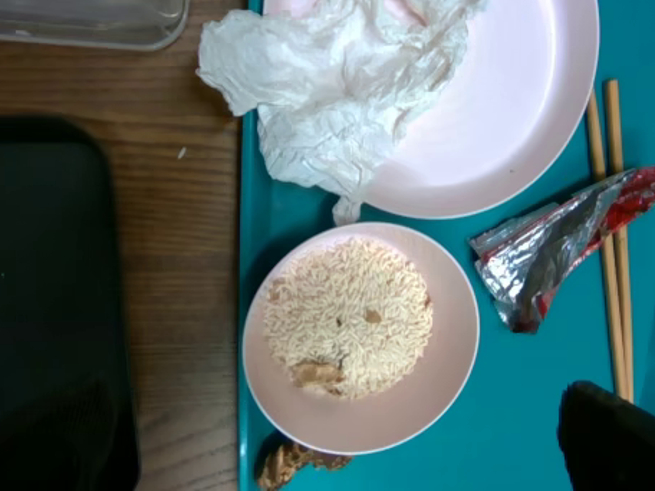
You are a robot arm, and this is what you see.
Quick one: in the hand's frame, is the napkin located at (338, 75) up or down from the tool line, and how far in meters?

Up by 0.041 meters.

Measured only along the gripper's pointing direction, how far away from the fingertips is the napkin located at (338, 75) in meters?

~0.175 meters.

